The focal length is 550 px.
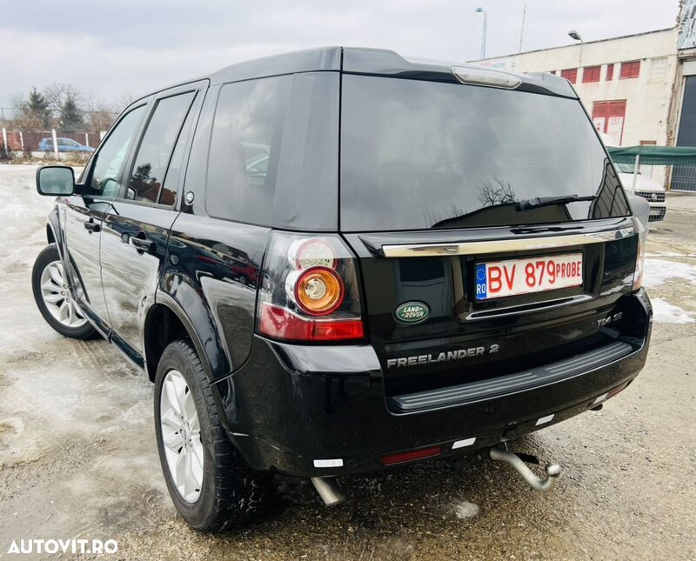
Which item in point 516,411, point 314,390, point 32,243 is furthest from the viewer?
point 32,243

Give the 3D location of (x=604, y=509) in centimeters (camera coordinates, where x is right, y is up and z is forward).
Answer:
(114, -101, 242)

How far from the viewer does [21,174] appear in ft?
50.4

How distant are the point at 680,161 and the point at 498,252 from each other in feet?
54.3

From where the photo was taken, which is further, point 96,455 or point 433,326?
point 96,455

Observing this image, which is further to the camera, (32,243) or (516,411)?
(32,243)

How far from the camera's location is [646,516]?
2.37 m

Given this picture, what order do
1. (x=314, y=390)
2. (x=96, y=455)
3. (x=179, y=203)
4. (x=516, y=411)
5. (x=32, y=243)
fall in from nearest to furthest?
(x=314, y=390) → (x=516, y=411) → (x=179, y=203) → (x=96, y=455) → (x=32, y=243)

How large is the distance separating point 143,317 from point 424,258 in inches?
57.5

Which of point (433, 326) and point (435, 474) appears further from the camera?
point (435, 474)

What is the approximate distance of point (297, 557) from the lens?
81.1 inches

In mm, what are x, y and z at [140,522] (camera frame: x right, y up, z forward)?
(-856, -998, 2252)

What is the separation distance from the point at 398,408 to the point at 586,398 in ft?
2.93

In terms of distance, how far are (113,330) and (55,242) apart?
144 cm

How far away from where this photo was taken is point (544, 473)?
271 cm

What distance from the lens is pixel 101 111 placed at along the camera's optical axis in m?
37.8

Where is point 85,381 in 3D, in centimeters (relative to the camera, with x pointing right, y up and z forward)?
(-175, -67, 363)

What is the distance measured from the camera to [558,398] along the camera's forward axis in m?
1.99

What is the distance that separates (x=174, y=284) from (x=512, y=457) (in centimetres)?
147

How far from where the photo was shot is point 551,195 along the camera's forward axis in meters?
2.04

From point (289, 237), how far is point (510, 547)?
1.53m

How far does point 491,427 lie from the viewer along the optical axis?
72.7 inches

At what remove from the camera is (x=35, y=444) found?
9.32 ft
